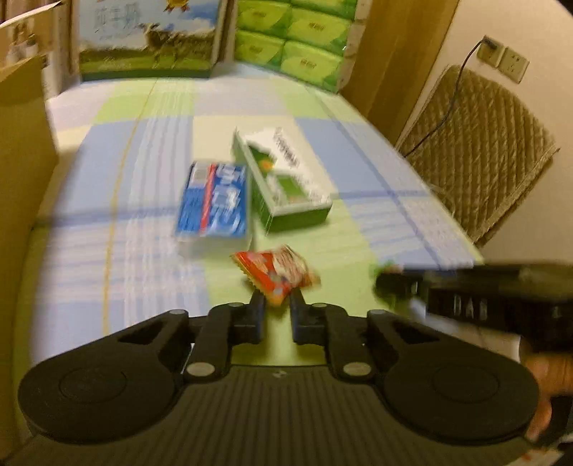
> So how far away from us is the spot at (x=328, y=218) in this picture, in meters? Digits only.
0.249
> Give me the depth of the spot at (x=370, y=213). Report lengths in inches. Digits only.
10.6
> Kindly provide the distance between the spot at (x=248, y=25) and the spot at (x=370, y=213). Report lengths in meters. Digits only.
0.492
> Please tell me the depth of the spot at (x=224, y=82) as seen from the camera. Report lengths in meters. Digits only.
0.426
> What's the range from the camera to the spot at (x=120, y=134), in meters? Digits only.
0.271
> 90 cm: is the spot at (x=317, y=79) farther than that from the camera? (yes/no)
no
